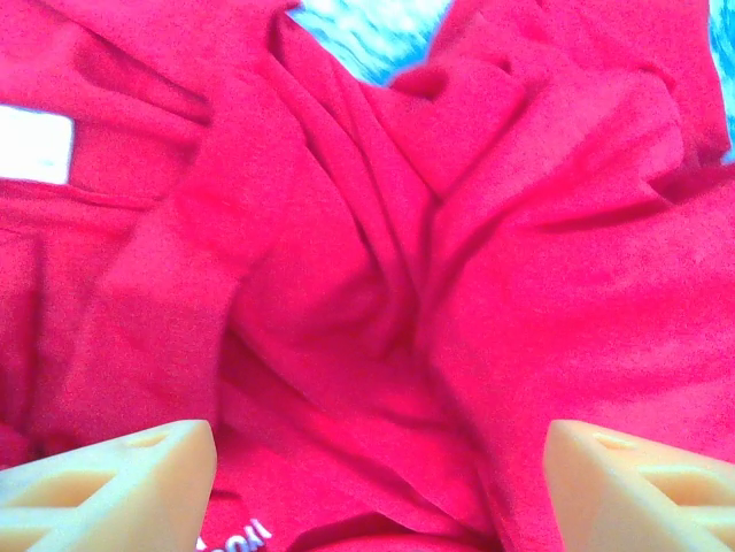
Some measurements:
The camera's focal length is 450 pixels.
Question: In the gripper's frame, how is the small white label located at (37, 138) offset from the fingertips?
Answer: 14.7 centimetres left; 4.3 centimetres up; 12.7 centimetres forward

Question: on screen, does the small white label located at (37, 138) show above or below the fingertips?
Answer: Above

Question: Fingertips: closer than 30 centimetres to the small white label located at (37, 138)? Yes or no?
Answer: Yes

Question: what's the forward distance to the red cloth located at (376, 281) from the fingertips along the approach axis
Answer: 10.3 centimetres

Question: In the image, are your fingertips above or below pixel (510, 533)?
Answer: Above

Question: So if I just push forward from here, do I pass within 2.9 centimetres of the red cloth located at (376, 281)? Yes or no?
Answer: Yes

